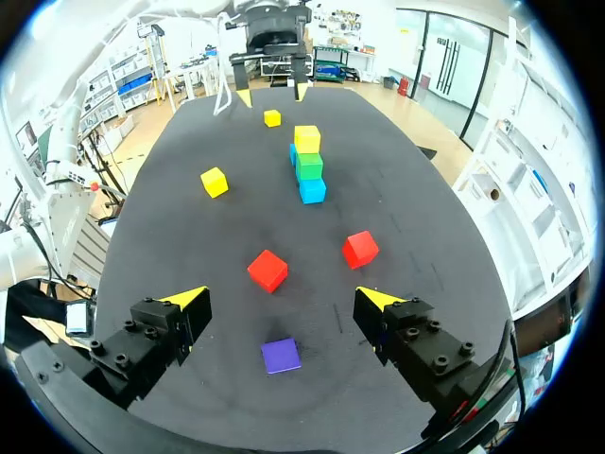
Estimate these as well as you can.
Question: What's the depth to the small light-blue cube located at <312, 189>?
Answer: 27.0 cm.

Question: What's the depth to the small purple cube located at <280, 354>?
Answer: 14.7 cm.

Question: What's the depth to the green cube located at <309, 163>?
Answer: 25.7 cm.

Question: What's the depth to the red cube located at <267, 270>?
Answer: 19.8 cm.

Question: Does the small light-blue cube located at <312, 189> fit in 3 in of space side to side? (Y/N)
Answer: Y.

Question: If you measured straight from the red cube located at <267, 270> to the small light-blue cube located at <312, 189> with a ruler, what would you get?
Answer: 12.8 cm.

